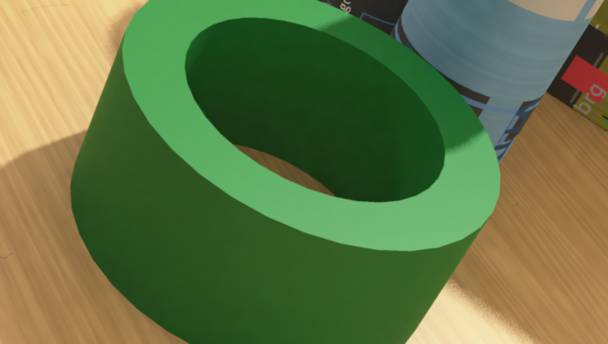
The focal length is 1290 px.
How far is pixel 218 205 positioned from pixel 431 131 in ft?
0.279

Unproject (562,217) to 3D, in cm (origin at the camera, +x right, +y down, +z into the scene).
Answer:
(8.9, 1.6, 44.7)

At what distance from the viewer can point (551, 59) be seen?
397 mm

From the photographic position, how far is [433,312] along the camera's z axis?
1.247 ft

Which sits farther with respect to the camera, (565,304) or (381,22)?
(381,22)

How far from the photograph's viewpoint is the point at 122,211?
0.328m

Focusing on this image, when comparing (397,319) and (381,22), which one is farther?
(381,22)

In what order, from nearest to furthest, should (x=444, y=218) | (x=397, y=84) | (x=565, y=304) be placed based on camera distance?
(x=444, y=218), (x=397, y=84), (x=565, y=304)

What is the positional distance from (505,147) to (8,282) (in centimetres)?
17.6

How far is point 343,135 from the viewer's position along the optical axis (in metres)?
0.395

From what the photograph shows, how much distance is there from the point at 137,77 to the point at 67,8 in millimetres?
109

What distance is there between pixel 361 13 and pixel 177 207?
16.5cm

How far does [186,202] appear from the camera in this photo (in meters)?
0.312

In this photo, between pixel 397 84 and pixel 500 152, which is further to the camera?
pixel 500 152

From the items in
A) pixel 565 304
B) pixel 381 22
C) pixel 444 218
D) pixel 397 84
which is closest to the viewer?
pixel 444 218

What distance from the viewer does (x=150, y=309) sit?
33.1 centimetres

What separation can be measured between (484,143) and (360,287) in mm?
71

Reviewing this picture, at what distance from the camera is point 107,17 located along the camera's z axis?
0.430 metres

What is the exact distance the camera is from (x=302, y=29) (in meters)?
0.379

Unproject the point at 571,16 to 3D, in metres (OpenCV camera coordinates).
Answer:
(0.080, -0.046, 0.386)

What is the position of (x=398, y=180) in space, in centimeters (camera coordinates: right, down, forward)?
(2.8, 0.3, 38.1)

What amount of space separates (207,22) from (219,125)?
47 millimetres

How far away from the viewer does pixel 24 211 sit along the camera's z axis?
0.345 m
